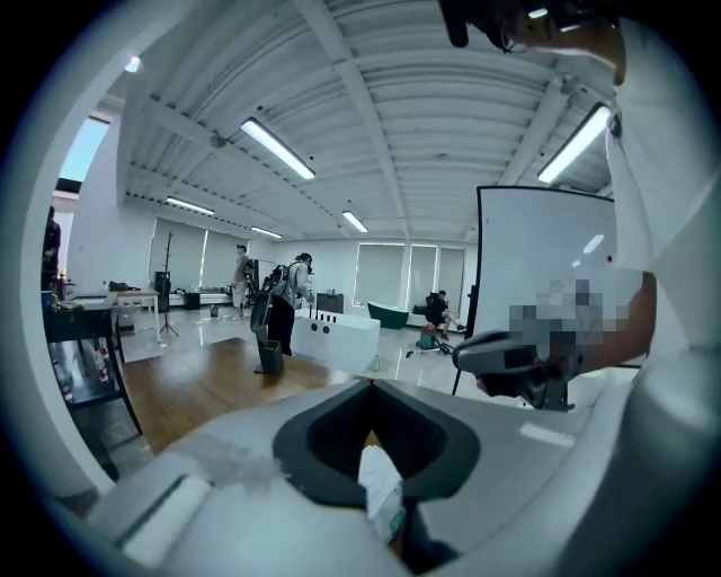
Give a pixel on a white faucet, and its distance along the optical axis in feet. Not in view
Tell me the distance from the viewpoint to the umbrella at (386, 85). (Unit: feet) Not found
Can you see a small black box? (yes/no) Yes
